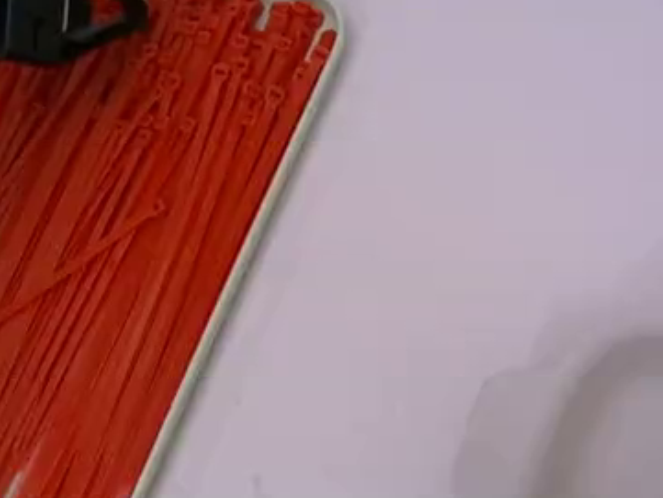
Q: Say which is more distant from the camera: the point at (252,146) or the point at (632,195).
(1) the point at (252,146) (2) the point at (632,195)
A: 1
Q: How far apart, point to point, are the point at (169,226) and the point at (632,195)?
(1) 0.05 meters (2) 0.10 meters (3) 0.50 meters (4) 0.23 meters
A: 4
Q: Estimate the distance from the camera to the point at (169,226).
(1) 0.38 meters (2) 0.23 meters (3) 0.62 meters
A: 1
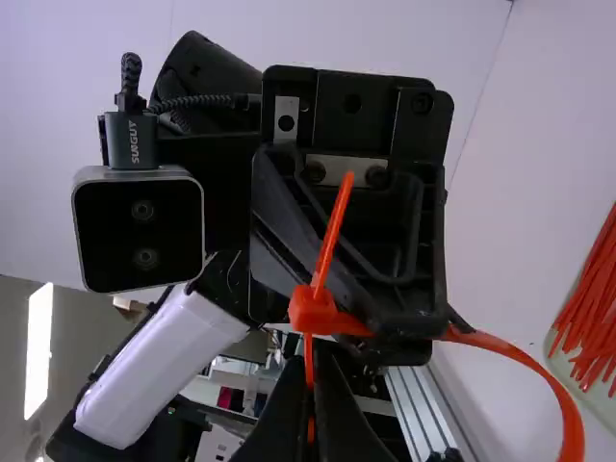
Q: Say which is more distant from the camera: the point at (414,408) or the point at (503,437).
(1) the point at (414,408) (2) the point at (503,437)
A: 1
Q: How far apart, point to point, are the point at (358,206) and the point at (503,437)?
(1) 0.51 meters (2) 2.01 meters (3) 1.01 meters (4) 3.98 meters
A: 1
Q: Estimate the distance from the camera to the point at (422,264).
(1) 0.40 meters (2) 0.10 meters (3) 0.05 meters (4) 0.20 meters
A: 2
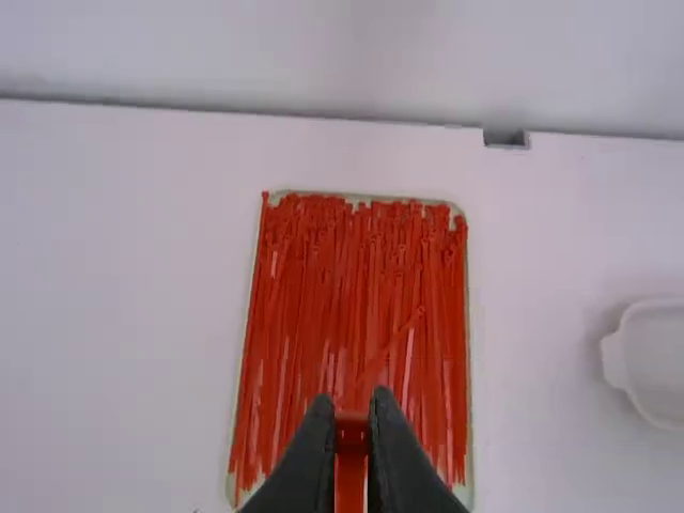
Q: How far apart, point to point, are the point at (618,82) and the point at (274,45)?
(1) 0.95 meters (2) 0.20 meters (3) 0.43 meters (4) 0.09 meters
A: 3
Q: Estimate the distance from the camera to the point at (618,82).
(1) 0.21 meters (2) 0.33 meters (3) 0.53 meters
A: 3
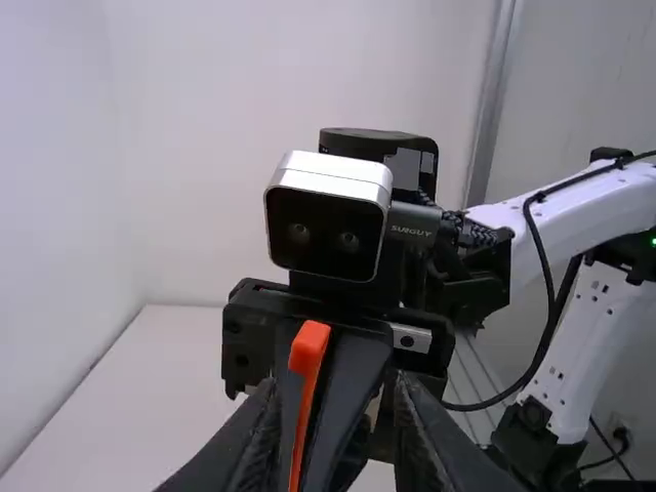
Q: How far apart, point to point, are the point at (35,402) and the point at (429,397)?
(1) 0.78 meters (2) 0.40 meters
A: 1
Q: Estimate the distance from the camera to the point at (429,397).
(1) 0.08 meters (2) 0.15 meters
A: 1
